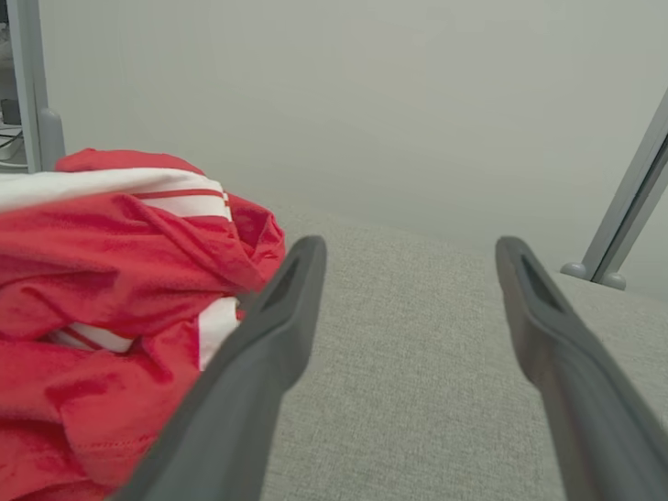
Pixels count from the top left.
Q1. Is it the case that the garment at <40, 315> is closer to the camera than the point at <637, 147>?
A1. yes

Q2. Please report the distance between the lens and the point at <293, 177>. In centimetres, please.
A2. approx. 78.8 centimetres

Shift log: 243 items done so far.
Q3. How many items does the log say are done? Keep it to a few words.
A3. 243 items

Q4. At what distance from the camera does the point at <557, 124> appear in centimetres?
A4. approx. 60.0 centimetres

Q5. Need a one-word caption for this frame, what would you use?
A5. Laundry

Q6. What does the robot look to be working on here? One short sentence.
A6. It seems to be handling or folding clothes.

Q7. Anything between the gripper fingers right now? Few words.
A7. Nothing, it's open and empty

